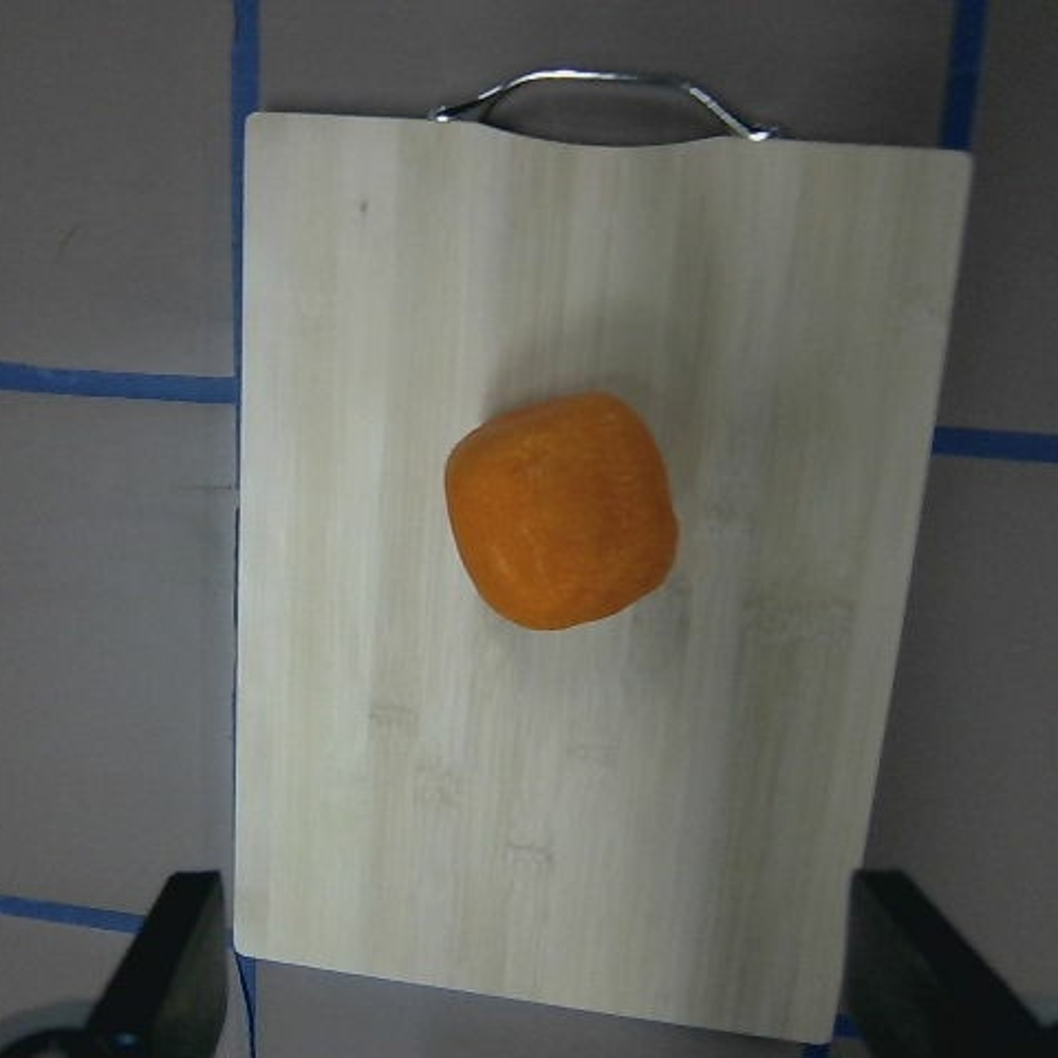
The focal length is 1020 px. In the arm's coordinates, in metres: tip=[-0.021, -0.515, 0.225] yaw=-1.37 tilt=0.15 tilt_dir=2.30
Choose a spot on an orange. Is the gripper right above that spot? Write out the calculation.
Orange: at (563, 519)
Spot straight below the gripper: (557, 623)
Gap right in the image ≈ 0.002 m
Gap up in the image ≈ 0.034 m
Image right, in the arm's axes = (cos(yaw), sin(yaw)) = (cos(-1.37), sin(-1.37)) = (0.199, -0.980)
Image up, in the arm's axes = (-sin(yaw), cos(yaw)) = (0.980, 0.199)
Move = gap right × image right + gap up × image up = 0.002 × (0.199, -0.980) + 0.034 × (0.980, 0.199) = (0.034, 0.005) m
Target = tip + move = (-0.021, -0.515) + (0.034, 0.005) = (0.013, -0.510) m
Distance to move = √(0.034² + 0.005²) = 0.034 m
Lined up (within 0.02 m)? 0.034 ≥ 0.02, so no
